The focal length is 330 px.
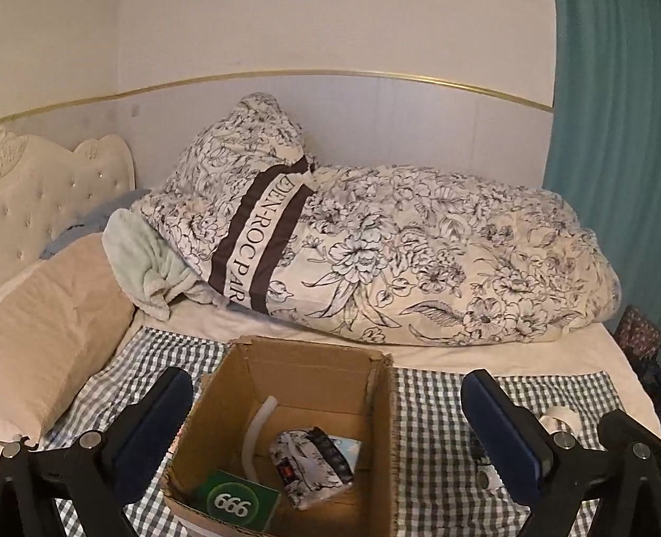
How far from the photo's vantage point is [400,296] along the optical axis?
0.619 meters

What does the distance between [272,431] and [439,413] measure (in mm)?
281

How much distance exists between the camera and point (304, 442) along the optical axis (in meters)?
0.405

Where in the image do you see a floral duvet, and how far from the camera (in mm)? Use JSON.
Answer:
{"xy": [392, 254], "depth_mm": 654}

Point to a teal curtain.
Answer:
(657, 180)

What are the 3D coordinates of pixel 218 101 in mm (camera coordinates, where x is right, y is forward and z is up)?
(-486, 1237, 732)

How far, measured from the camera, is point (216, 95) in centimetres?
122.4

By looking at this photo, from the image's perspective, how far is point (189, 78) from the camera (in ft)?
3.963

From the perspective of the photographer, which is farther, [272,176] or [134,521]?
[272,176]

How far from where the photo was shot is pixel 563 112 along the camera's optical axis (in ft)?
3.216

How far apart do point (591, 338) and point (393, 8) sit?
1.288m

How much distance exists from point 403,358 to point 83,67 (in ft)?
5.939

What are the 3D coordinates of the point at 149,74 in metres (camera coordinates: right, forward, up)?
(-0.879, 1.217, 0.964)

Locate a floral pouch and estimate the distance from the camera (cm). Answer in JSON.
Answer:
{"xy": [312, 461], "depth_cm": 37.7}

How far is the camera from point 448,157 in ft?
3.867

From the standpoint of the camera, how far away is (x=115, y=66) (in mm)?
1212

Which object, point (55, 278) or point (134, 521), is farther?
point (55, 278)

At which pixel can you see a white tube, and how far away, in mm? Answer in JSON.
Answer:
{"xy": [257, 429], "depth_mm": 448}

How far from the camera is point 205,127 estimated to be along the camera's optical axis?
51.17 inches

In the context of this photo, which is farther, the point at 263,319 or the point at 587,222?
the point at 587,222

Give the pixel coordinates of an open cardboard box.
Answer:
[376, 450]

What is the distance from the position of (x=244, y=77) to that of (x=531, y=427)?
4.755 ft
